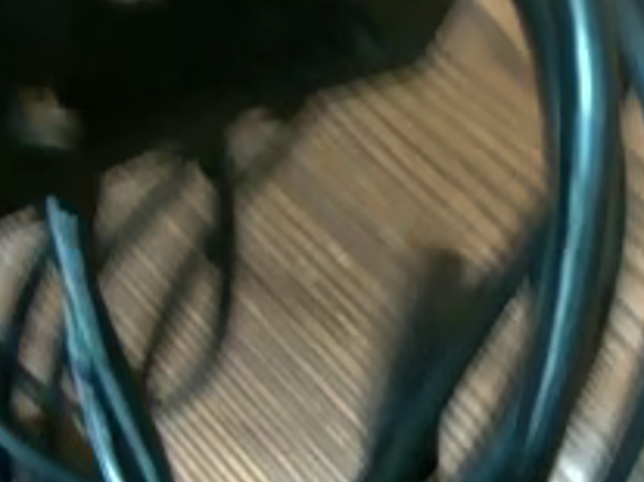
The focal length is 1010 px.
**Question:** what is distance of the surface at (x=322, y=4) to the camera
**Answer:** about 12.9 centimeters

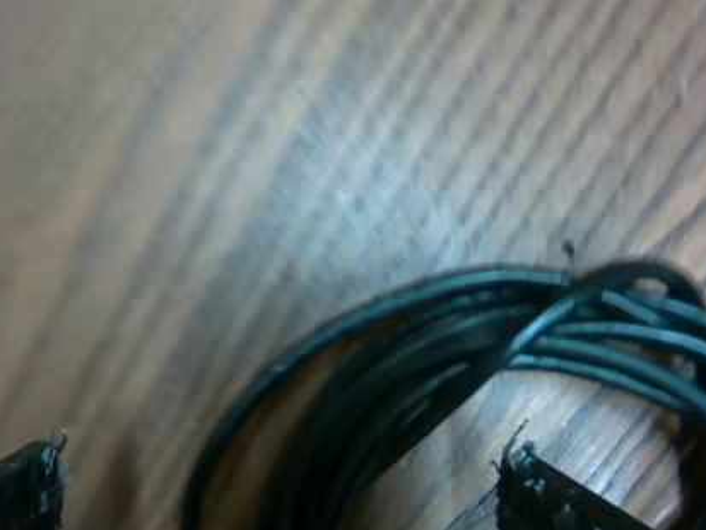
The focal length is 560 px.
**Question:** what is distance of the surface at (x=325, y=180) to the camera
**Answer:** about 13.7 centimeters

